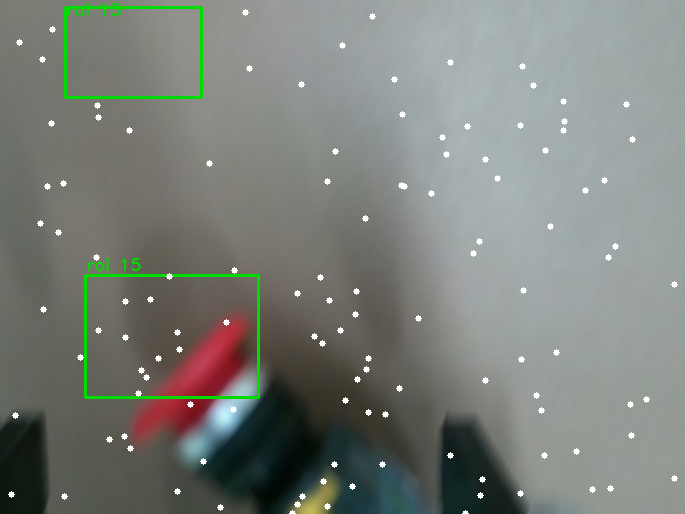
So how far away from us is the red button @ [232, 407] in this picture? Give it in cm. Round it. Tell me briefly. In camera coordinates, the red button @ [232, 407] has a depth of 14cm.
